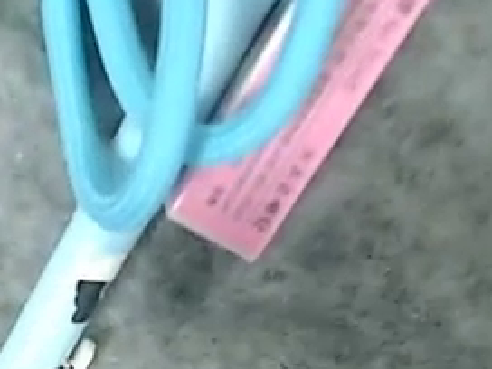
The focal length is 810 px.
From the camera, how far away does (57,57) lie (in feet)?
0.442

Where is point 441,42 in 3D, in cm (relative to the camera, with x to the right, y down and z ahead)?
(3.2, -2.3, 14.5)

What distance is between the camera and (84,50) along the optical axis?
0.137 m

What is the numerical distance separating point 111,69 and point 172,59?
15 mm

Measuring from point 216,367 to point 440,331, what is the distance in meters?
0.043

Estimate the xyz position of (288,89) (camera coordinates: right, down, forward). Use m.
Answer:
(0.006, -0.014, 0.130)

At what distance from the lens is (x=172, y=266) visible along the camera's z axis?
0.152 m

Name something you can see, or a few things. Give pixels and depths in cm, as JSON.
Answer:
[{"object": "pink printed tag", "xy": [369, 15], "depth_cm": 13.7}, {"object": "flat pale blue strip", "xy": [39, 326], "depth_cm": 14.8}]

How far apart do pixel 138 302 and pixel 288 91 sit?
5.2cm

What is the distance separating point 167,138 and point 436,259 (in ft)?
0.196

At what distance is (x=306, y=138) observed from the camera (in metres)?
0.142

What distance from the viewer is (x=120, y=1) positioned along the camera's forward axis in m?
0.132

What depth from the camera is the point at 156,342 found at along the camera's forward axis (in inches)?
6.14

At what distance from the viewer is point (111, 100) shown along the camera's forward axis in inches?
5.59

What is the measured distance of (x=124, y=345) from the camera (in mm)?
156
